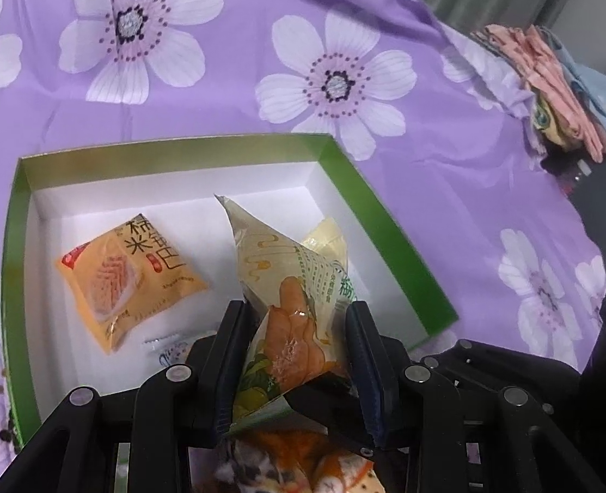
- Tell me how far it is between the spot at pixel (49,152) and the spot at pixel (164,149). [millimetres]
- roughly 89 mm
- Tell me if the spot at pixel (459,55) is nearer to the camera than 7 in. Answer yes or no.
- no
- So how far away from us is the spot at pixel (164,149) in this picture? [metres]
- roughly 0.230 m
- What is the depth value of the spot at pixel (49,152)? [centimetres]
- roughly 17.8 cm
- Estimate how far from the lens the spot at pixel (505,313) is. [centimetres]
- roughly 33.9 cm
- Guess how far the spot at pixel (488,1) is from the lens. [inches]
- roughly 31.8 in
